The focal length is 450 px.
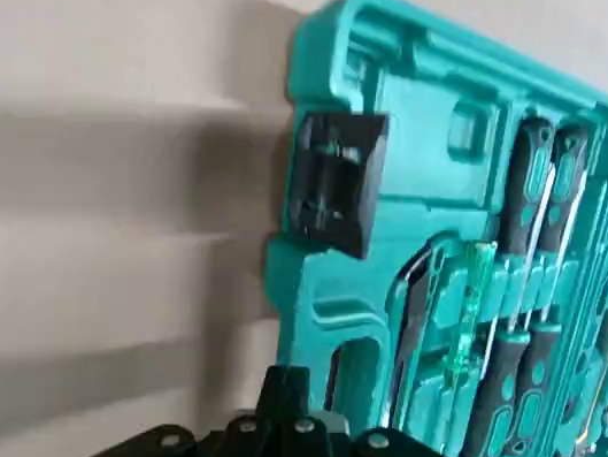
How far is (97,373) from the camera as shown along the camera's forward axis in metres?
0.16

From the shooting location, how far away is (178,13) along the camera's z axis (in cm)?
14.9

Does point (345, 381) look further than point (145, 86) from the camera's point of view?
Yes

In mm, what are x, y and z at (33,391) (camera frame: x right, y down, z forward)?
(-90, 55, 148)

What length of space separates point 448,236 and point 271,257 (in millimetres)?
100

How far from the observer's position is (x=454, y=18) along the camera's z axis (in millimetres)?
225

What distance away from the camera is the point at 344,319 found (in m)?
0.18

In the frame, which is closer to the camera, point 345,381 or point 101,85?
point 101,85

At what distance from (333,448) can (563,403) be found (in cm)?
31.0

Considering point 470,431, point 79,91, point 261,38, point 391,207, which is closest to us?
point 79,91

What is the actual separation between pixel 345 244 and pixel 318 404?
0.07 meters

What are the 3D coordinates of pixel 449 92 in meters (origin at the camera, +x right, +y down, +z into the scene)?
(0.068, -0.063, 0.209)

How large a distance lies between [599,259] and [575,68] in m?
0.13

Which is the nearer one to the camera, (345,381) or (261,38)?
(261,38)

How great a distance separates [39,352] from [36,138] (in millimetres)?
69

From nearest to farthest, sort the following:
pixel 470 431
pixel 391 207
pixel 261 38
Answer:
1. pixel 261 38
2. pixel 391 207
3. pixel 470 431

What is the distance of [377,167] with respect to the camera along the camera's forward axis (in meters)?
0.14

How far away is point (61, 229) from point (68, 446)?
0.08 meters

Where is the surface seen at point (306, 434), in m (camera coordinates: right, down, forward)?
(0.001, 0.049, 0.103)

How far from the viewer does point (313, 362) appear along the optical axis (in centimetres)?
16.9

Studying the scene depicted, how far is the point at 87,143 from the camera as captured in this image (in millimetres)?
142

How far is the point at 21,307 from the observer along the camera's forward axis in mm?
141

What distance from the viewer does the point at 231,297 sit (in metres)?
0.18
